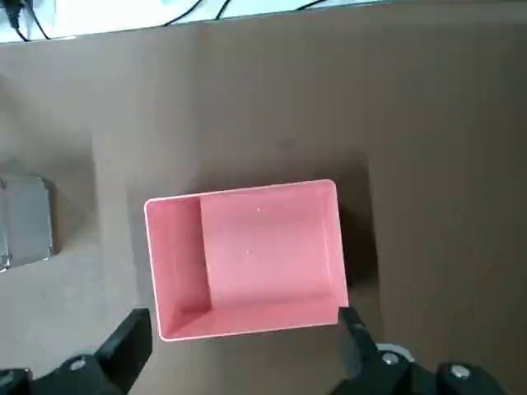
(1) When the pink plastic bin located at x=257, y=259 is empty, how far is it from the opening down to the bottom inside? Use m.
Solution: 0.094
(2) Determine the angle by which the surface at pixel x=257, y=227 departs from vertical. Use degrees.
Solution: 89
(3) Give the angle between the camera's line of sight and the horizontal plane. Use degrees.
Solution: 89
